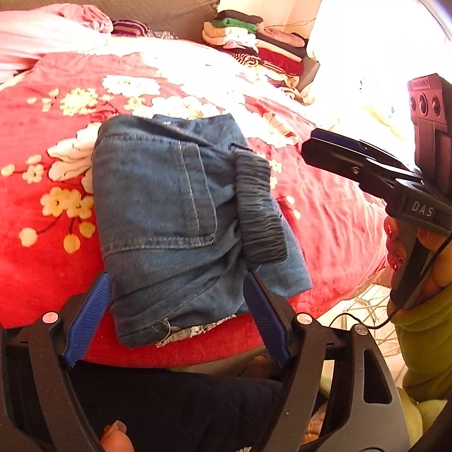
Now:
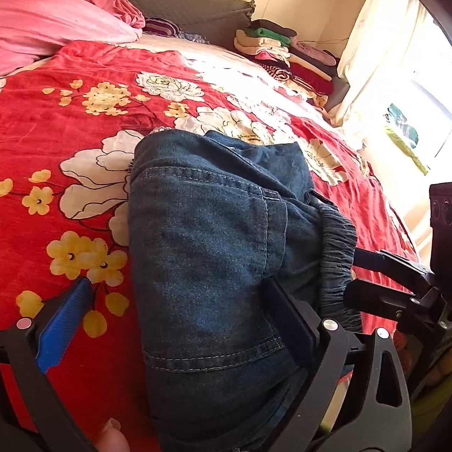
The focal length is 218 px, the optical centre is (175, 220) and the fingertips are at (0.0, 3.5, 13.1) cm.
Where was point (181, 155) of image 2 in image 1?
[124, 128]
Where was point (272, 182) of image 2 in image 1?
[194, 139]
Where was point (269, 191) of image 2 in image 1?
[187, 143]
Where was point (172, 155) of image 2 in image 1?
[118, 129]
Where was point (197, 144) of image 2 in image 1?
[136, 121]
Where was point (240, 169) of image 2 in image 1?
[168, 133]
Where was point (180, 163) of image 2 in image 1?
[122, 133]
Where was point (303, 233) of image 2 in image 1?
[215, 166]
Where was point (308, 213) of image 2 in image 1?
[222, 155]
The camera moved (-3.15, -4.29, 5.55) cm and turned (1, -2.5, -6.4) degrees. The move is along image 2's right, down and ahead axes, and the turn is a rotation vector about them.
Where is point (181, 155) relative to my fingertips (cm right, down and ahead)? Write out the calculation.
Match in image 1: (124, 128)
Lens distortion: too large to triangulate
Depth by eye ≈ 12.2 cm
Right of the camera ≈ 0.3 cm
Down from the camera ≈ -3.8 cm
From the fingertips = (right, down, depth) - fingertips = (0.3, -3.8, 12.2) - (0.0, 3.5, 13.1) = (0.3, -7.3, -0.9) cm
Would closing now pinch that exact spot? no
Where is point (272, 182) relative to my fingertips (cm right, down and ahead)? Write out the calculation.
Match in image 1: (194, 139)
Lens distortion: too large to triangulate
Depth by eye ≈ 13.2 cm
Right of the camera ≈ 6.4 cm
Down from the camera ≈ -2.5 cm
From the fingertips = (right, down, depth) - fingertips = (6.4, -2.5, 13.2) - (0.0, 3.5, 13.1) = (6.4, -6.0, 0.1) cm
Would closing now pinch that exact spot? no
